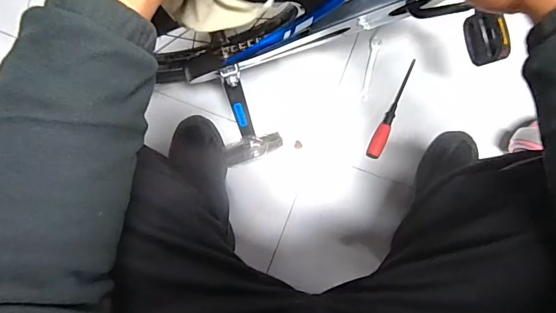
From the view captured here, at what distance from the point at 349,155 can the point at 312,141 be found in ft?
0.255

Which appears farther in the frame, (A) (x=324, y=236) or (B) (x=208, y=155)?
(A) (x=324, y=236)

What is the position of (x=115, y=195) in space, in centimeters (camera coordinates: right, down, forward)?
(-11.0, 2.7, 28.1)

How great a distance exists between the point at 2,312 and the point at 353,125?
65.3 cm

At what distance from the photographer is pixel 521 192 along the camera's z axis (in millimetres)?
378

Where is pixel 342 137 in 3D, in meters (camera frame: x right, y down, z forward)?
(0.125, -0.037, 0.798)

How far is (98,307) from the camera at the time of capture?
0.952 ft

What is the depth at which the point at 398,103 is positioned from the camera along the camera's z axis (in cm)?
79.3

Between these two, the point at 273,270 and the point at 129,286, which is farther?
the point at 273,270

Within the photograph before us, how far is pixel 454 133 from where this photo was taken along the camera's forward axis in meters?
0.781

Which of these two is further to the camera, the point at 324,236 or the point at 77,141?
the point at 324,236

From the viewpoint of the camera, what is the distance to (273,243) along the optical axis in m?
0.812

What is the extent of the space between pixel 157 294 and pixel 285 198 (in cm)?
45.3

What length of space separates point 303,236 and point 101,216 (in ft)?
1.911

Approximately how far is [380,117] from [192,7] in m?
0.507

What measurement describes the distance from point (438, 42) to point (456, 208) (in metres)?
0.478

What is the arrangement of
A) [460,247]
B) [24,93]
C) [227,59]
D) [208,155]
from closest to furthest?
[24,93]
[460,247]
[227,59]
[208,155]

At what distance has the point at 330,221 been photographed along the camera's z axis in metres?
0.813

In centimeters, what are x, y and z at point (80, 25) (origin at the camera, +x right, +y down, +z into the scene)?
(-11.4, -7.5, 24.1)

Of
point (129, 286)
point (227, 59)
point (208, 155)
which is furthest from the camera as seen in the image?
point (208, 155)

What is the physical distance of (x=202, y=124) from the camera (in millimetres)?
752

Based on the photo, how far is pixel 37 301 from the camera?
0.808 feet

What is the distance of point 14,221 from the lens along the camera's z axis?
9.13 inches
